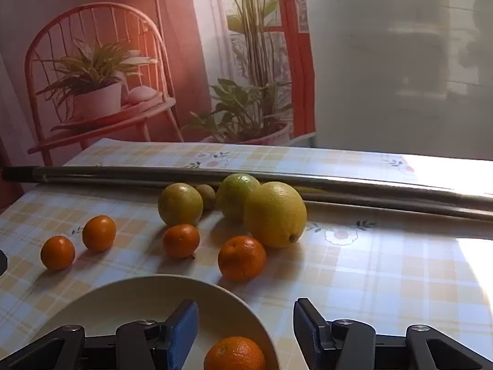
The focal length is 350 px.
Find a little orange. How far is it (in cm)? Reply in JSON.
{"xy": [242, 257], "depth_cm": 26.8}
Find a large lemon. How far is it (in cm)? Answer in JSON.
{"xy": [275, 216], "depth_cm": 28.3}
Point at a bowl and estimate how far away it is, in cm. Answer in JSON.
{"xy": [106, 307], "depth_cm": 25.5}
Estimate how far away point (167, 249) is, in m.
0.306
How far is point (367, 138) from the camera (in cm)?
136.3
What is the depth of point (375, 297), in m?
0.248
